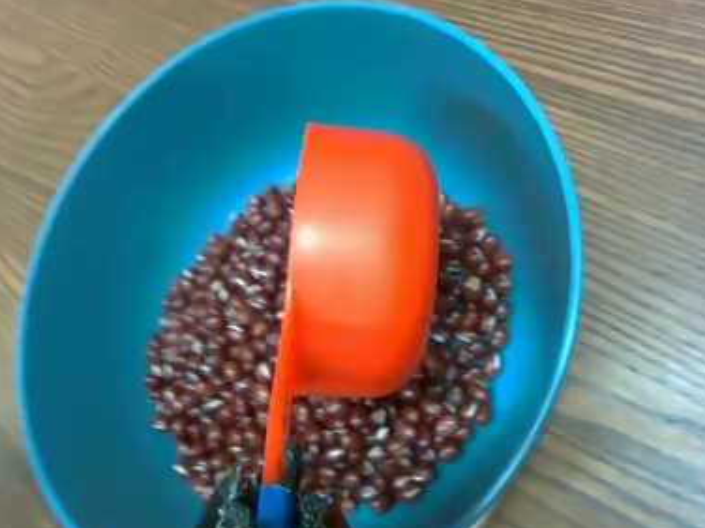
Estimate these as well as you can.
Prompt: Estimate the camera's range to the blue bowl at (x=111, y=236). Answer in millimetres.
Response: It's about 213 millimetres away.

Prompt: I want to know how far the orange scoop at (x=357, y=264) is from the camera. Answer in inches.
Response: Its depth is about 4.9 inches.

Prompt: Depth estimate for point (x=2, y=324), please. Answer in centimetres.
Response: I'd estimate 34.0 centimetres.

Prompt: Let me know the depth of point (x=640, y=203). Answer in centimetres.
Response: It's roughly 23.3 centimetres from the lens.

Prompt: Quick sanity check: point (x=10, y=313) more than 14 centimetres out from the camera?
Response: Yes

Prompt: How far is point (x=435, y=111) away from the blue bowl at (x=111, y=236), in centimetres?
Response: 12.0 centimetres or so.

